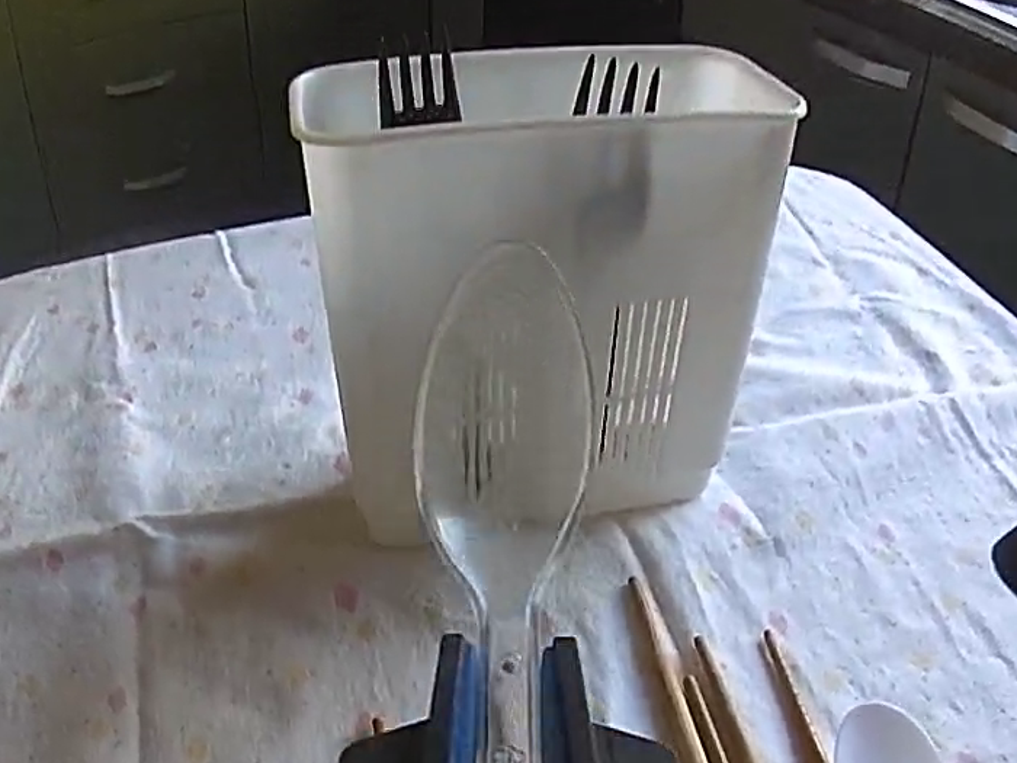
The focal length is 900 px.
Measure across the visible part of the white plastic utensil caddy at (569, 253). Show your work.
Real size ≈ 16.5 cm
Endpoints: (537, 49), (611, 510)
Apparent size = sqrt((611 - 537)^2 + (510 - 49)^2) = 467 px
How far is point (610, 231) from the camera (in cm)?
24.8
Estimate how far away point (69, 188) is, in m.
1.691
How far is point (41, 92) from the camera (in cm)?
152.9
